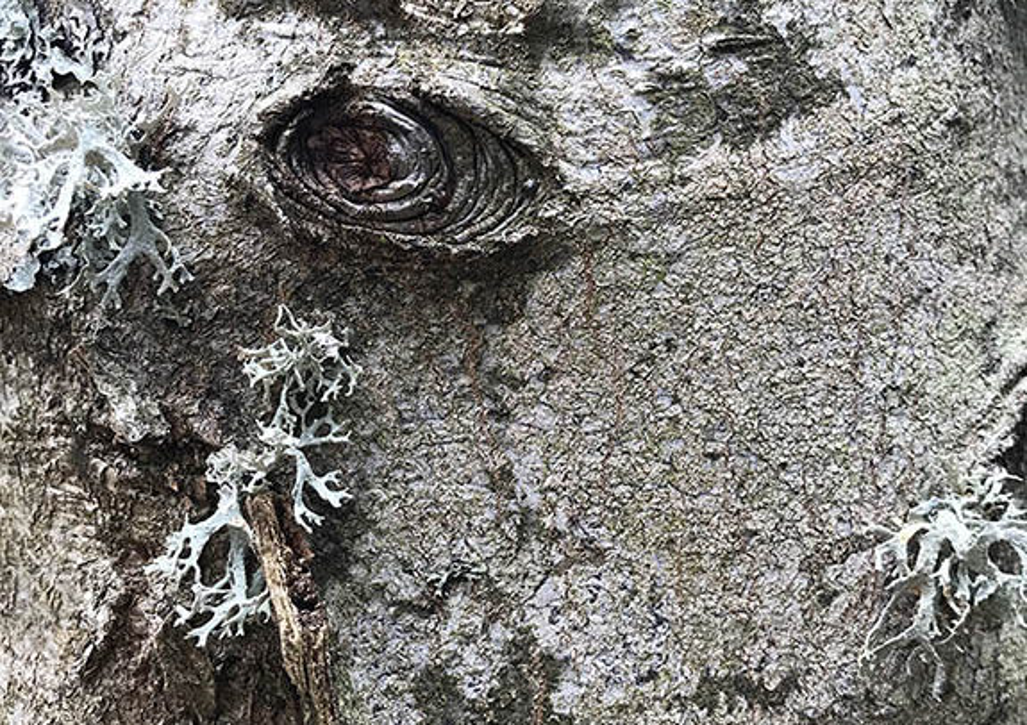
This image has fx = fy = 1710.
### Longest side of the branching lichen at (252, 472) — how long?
6.9 centimeters

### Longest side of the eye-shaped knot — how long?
5.3 centimeters

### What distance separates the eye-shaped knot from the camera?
33.9 centimeters

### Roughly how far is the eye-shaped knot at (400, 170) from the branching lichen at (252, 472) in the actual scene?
6.8 centimeters

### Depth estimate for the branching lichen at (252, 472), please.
34.7 centimeters

